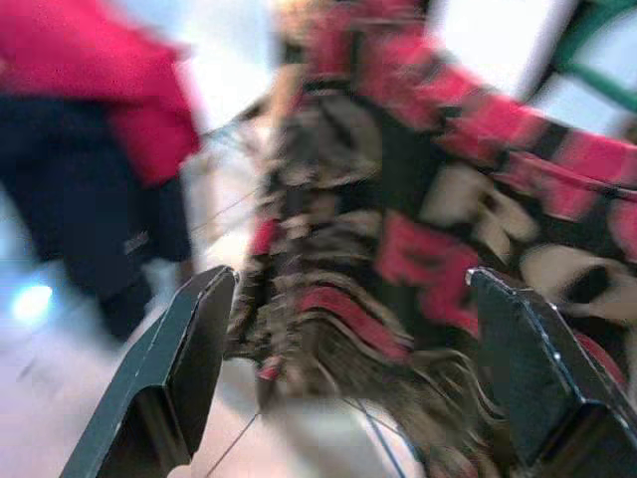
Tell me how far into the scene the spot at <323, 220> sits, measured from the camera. about 364 millimeters
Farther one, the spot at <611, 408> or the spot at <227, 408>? the spot at <227, 408>
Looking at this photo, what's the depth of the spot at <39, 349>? about 890 millimeters
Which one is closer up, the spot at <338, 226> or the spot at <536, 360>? the spot at <536, 360>
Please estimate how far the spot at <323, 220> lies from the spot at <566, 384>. about 300 millimeters
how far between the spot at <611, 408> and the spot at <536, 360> about 15 millimeters
